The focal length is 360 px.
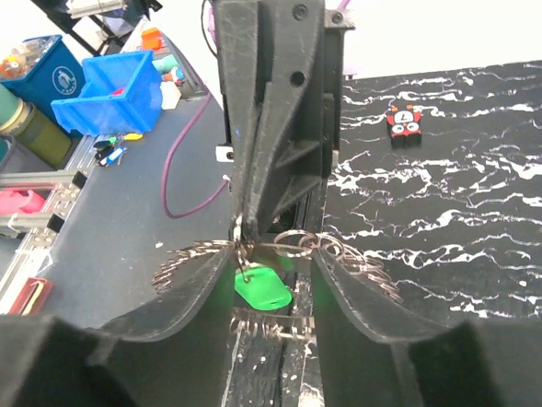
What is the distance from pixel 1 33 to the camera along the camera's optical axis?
2068mm

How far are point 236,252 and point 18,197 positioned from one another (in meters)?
0.862

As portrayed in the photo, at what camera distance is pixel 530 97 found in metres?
0.571

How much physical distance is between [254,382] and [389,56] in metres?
0.633

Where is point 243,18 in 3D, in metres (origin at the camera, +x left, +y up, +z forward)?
(0.014, 0.093, 0.182)

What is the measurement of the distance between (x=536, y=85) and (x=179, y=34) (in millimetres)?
564

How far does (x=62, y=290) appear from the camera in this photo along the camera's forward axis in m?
0.643

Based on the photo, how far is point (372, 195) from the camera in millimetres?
559

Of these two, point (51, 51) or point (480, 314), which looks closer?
point (480, 314)

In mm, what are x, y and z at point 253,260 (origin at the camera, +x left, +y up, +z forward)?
(8, -25, 158)

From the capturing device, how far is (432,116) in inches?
23.95

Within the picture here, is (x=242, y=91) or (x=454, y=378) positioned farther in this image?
(x=242, y=91)

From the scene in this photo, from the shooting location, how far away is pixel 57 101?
788 millimetres

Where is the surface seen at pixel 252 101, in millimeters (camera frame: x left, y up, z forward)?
(9, 50, 178)

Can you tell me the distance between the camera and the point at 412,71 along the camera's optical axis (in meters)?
0.679

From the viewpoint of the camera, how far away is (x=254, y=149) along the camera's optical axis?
0.172 meters

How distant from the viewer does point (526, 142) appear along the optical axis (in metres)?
0.530

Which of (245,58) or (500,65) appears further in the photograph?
(500,65)

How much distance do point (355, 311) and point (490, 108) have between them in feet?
2.078

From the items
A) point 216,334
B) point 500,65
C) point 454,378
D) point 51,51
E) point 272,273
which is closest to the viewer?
point 454,378

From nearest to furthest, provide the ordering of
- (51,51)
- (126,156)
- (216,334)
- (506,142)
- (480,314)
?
(216,334) < (480,314) < (506,142) < (126,156) < (51,51)

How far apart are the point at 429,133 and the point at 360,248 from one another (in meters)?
0.234

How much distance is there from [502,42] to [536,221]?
36.7cm
